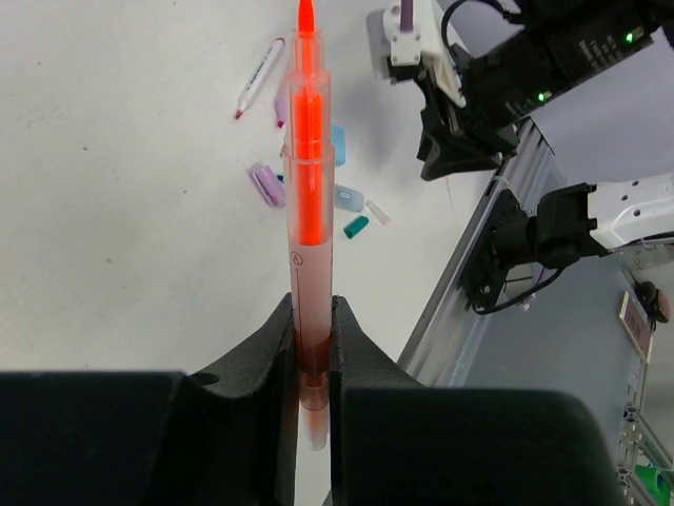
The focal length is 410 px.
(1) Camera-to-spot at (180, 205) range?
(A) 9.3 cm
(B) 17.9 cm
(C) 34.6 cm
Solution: C
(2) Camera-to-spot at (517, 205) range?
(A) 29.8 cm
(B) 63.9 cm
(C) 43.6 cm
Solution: B
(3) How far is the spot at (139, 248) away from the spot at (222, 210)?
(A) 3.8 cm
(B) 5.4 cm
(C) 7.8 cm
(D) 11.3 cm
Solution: C
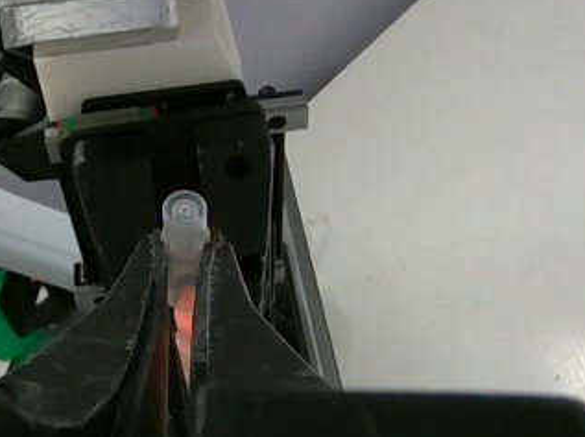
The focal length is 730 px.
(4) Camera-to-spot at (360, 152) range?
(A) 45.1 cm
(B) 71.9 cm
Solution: B
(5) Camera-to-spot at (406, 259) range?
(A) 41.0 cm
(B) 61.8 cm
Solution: B
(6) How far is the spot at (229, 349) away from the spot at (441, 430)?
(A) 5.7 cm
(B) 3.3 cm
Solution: A
